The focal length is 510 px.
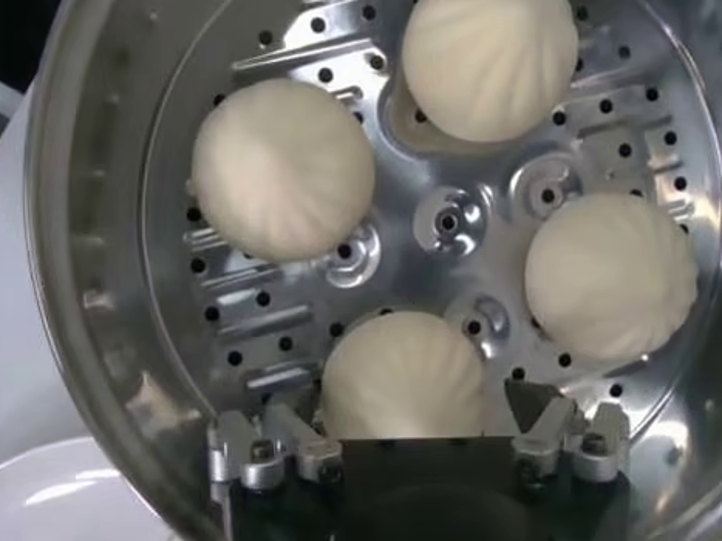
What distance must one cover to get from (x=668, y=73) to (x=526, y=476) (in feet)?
0.674

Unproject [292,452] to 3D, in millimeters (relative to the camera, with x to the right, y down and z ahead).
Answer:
(-21, 56, 157)

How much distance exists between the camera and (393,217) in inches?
9.52

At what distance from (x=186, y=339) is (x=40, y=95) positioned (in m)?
0.111

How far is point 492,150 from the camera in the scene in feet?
0.791

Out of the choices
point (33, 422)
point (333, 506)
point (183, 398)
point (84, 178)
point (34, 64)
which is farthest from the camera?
point (34, 64)

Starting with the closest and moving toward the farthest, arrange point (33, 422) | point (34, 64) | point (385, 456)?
point (385, 456)
point (33, 422)
point (34, 64)

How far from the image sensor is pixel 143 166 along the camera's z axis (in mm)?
224

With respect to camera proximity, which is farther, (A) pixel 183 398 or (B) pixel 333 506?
(A) pixel 183 398

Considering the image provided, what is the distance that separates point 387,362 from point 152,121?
143 mm

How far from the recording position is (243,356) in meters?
0.242

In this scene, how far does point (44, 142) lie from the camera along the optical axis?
17.1 cm

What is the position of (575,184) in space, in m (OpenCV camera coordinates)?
(0.104, -0.041, 0.239)

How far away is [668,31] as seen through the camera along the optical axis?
0.754 feet

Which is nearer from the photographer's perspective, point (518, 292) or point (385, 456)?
point (385, 456)

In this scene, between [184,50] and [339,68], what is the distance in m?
0.067

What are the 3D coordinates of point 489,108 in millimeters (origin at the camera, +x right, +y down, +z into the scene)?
(54, -68, 212)

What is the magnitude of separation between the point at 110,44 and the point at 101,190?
0.172ft

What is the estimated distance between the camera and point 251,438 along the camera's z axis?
0.163 meters

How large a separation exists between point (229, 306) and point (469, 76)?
0.147 m

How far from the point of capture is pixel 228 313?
24.2cm

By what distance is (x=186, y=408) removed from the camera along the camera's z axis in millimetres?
221

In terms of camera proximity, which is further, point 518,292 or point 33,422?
point 33,422
